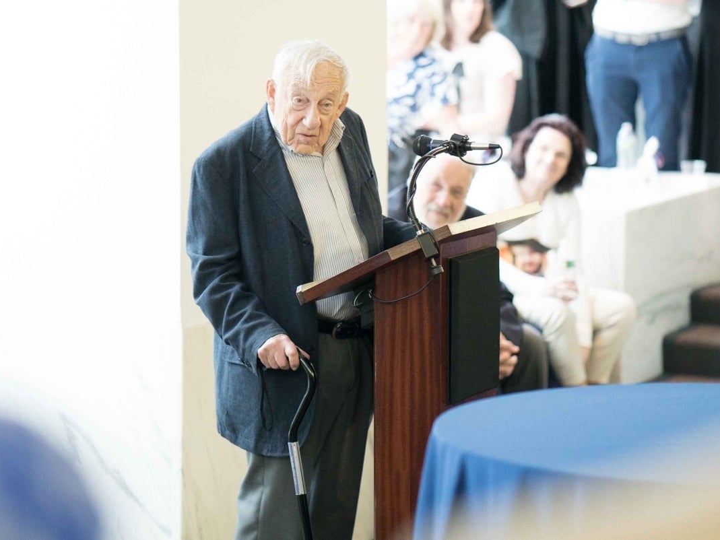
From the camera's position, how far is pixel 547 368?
9.51 m

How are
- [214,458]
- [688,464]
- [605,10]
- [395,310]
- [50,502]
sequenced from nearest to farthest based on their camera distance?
[50,502], [688,464], [395,310], [214,458], [605,10]

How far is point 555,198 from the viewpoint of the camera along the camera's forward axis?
956cm

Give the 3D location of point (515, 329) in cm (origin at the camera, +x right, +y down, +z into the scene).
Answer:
(68, 26, 930)

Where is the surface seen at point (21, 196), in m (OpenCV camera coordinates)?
(-1.16, -0.25, 7.22)

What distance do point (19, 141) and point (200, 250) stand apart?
2554mm

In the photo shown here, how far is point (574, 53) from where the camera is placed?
958 centimetres

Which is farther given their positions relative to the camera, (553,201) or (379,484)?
(553,201)

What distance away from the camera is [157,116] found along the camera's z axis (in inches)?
251

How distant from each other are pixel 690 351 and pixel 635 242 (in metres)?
0.56

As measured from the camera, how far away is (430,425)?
15.1 ft

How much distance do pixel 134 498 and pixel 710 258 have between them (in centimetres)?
352

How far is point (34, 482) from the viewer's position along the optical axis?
1607 millimetres

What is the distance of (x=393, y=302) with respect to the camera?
4532 millimetres

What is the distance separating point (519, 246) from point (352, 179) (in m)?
4.55

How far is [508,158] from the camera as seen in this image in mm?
9590

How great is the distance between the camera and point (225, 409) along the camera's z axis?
4885mm

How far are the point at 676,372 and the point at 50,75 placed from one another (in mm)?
3851

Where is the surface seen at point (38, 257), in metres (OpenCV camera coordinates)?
(-1.09, -0.04, 7.19)

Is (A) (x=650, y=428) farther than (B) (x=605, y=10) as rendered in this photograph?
No

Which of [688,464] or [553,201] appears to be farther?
[553,201]

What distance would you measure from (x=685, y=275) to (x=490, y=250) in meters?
4.93

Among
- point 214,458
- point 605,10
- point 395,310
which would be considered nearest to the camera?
point 395,310
